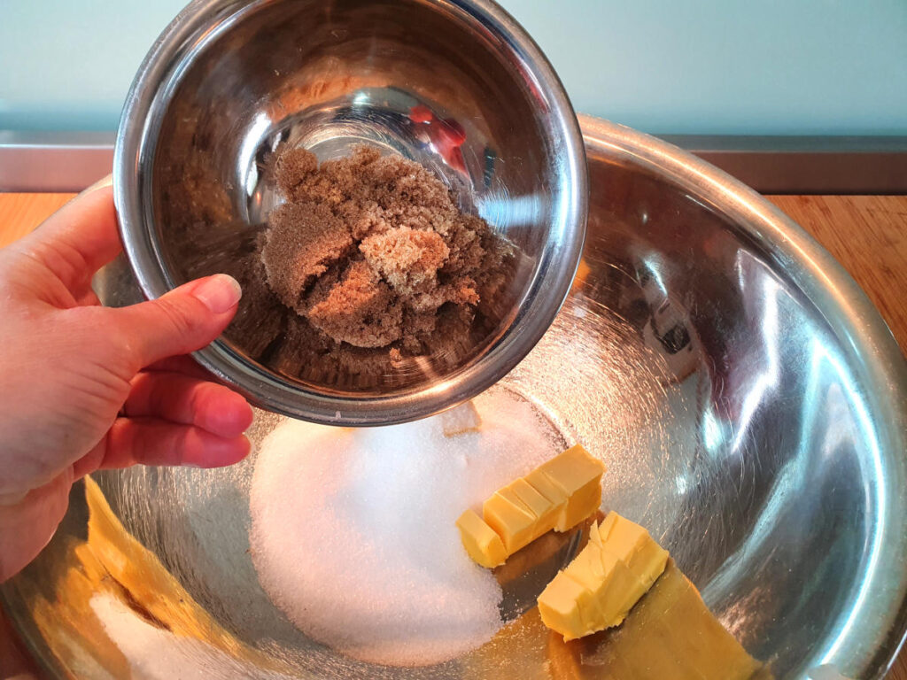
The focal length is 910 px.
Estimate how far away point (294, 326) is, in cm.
29.3
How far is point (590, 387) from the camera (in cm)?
38.5
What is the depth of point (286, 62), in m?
0.29
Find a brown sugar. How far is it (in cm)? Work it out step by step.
Position in the image: (375, 261)
Edge pixels: (269, 216), (492, 308)
Span in pixels = sqrt((492 - 269)^2 + (308 - 216)^2) = 241 px
Real span ≈ 7.7 cm
Depth = focal length * real span / span in pixels = 910 * 7.7 / 241 = 29.1 cm
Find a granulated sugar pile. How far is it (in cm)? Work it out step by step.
Position in the image: (386, 528)
Edge pixels: (275, 601), (550, 427)
Span in pixels = sqrt((550 - 275)^2 + (601 - 427)^2) = 325 px
Real span ≈ 12.4 cm
Depth = focal length * real span / span in pixels = 910 * 12.4 / 325 = 34.7 cm
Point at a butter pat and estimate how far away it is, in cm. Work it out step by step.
Position in the image: (541, 501)
Edge pixels: (467, 546), (603, 465)
Span in pixels = sqrt((603 - 467)^2 + (546 - 465)^2) = 158 px
Real span ≈ 5.9 cm
Depth = focal length * real span / span in pixels = 910 * 5.9 / 158 = 34.0 cm
